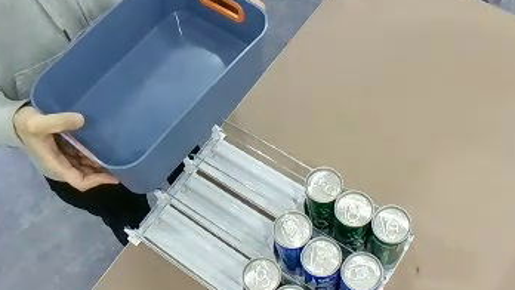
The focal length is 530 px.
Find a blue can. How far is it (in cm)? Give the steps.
Location: (321, 256)
Opposite edges: (302, 268), (339, 268)
Apparent size = 339 - 302 = 37 px
Real size ~ 4.6 cm
Distance from the camera = focal length * real size / apparent size = 530 * 4.6 / 37 = 65.9 cm
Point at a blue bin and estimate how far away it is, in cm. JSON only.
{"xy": [157, 74], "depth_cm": 74.7}
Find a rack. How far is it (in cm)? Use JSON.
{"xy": [209, 222], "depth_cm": 84.4}
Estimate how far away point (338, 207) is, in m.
0.680
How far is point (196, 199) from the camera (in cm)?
86.5
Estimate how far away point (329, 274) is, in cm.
64.2
